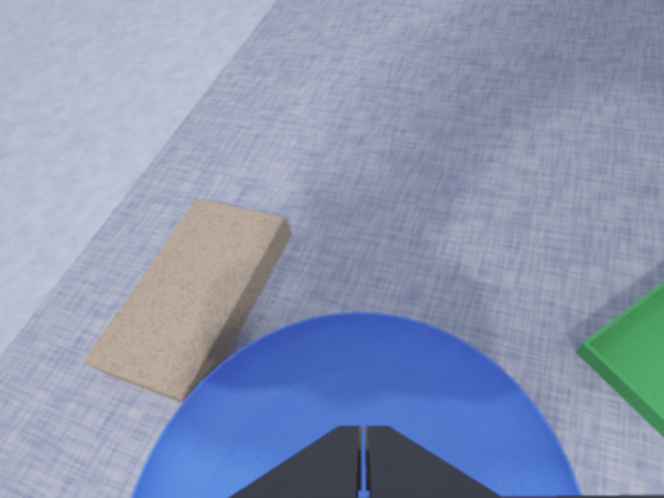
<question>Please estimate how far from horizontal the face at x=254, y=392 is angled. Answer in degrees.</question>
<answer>32°.</answer>
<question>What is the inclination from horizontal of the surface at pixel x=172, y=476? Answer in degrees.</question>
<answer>41°.</answer>
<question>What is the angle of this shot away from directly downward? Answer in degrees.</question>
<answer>37°.</answer>
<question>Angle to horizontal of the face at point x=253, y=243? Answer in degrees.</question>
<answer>0°.</answer>
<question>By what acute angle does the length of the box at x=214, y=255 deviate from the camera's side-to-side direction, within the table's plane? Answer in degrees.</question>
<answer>67°.</answer>
